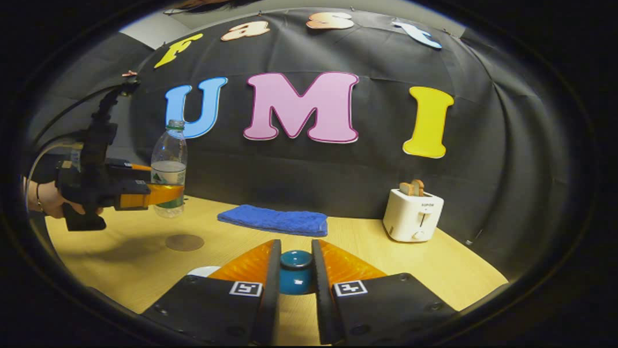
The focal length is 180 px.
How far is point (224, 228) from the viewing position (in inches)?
17.54

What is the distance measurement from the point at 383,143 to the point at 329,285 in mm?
544

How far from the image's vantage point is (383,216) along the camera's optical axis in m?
0.60

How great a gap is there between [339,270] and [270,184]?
1.842 ft

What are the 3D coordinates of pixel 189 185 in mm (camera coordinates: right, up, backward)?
(-569, -54, -692)

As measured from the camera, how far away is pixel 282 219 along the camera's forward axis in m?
0.54

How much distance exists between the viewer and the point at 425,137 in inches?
19.37

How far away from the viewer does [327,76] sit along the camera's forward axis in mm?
489

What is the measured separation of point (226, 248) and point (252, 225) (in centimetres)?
14.7

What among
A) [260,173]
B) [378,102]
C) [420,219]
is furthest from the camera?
[260,173]

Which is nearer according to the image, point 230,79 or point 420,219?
point 420,219

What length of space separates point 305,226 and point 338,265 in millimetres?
403

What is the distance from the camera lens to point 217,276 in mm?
72

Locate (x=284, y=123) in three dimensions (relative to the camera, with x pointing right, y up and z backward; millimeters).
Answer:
(-78, 188, -555)

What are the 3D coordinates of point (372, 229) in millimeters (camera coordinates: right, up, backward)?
(210, -202, -517)

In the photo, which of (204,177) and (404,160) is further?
(204,177)

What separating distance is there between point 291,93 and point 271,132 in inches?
6.60

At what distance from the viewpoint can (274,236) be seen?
17.54 inches

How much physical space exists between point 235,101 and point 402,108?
1.938 feet

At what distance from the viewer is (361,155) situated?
1.811 feet

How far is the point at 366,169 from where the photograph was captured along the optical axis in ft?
1.85

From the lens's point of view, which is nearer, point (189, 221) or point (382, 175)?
point (189, 221)

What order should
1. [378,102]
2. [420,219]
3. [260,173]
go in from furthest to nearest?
[260,173] > [378,102] > [420,219]
